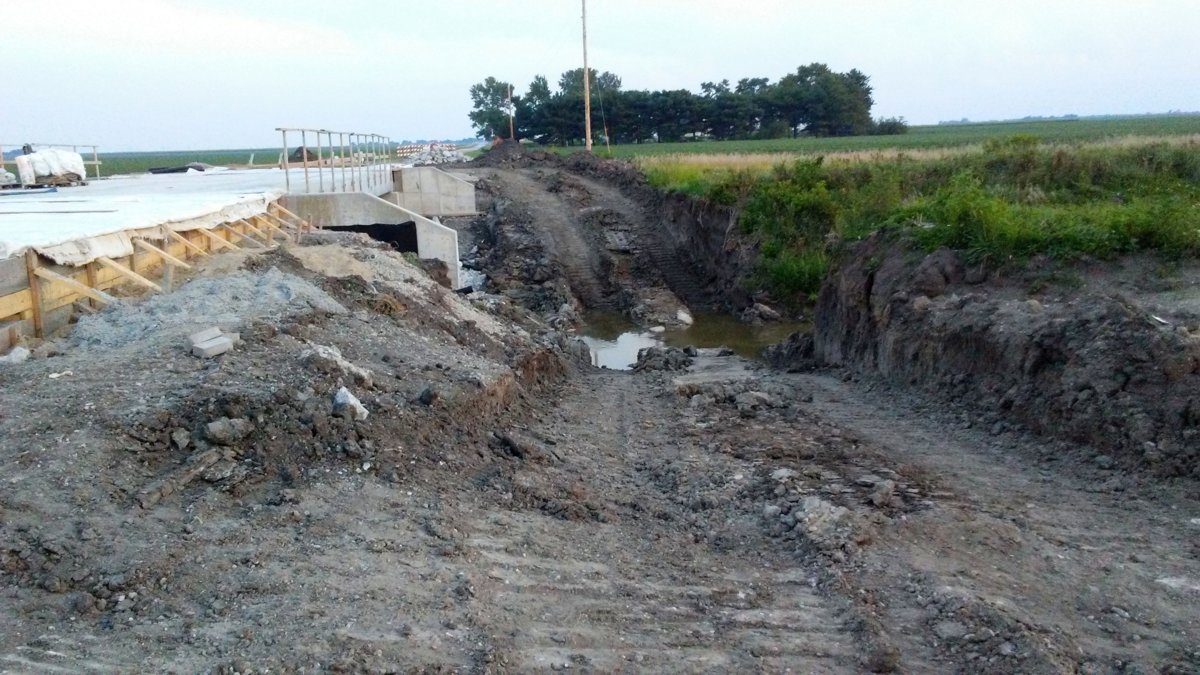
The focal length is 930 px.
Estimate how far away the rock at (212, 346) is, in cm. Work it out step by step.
Endpoints: (193, 353), (234, 341)
Physical size ≈ 34.0 cm
Size in pixels = sqrt((234 - 193)^2 + (353 - 341)^2) = 43 px
Distance from the camera = focal length * physical size / size in pixels = 930 * 34.0 / 43 = 735.3 cm
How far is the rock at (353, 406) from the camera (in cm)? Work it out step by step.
Endpoints: (335, 392), (365, 420)
Physical size ≈ 30.9 cm
Size in pixels = sqrt((365 - 335)^2 + (420 - 392)^2) = 41 px
Distance from the camera = focal length * physical size / size in pixels = 930 * 30.9 / 41 = 700.9 cm
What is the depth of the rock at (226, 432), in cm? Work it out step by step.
Endpoints: (204, 428), (252, 430)
Physical size ≈ 32.6 cm
Size in pixels = sqrt((252 - 204)^2 + (430 - 428)^2) = 48 px
Distance from the camera = focal length * physical size / size in pixels = 930 * 32.6 / 48 = 631.6 cm
